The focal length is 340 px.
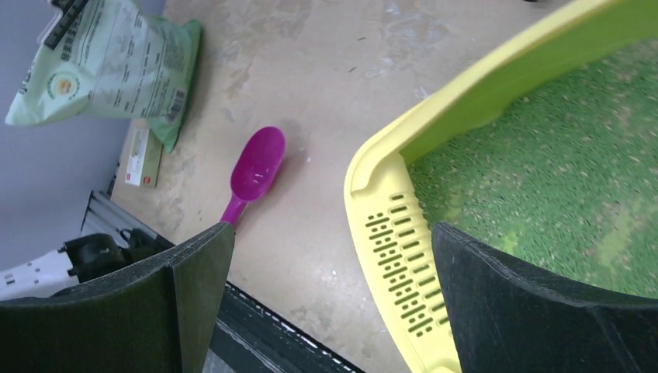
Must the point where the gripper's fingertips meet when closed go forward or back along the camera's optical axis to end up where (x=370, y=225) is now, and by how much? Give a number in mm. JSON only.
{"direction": "forward", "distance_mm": 193}

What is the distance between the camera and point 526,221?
1.149ft

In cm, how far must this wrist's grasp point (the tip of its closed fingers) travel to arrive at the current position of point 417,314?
19.9

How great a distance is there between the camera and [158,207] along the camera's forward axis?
2.156 ft

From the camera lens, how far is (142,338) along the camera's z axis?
79mm

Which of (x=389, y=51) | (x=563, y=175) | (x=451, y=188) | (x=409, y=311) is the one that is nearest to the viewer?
(x=409, y=311)

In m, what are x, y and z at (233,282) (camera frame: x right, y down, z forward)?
(-0.164, 0.146, 0.545)

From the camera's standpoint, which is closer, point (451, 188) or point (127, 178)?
point (451, 188)

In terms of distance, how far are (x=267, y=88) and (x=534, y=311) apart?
21.14 inches

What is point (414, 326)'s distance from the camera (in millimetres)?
306

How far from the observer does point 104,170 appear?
30.64 inches

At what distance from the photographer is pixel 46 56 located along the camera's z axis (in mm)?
494

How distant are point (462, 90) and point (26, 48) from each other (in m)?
0.759

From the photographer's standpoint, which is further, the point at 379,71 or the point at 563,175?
the point at 379,71

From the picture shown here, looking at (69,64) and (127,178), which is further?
(127,178)

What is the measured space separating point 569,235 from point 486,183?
0.093 m

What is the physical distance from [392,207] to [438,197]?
91 mm

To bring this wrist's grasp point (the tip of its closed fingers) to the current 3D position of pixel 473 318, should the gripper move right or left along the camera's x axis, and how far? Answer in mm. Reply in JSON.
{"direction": "right", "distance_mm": 45}

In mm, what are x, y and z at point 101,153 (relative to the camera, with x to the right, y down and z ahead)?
(-534, -88, 760)

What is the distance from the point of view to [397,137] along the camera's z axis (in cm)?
32.2

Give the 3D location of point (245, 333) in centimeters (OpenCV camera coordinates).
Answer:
(-13.9, 21.9, 51.9)

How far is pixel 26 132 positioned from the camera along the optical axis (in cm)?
64.0

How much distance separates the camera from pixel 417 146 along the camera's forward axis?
0.387 m

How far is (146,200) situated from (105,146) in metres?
0.204

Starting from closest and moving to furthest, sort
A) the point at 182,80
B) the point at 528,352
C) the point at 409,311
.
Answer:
the point at 528,352 → the point at 409,311 → the point at 182,80

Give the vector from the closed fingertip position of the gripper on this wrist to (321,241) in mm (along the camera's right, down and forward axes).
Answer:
(-18, 54, 324)
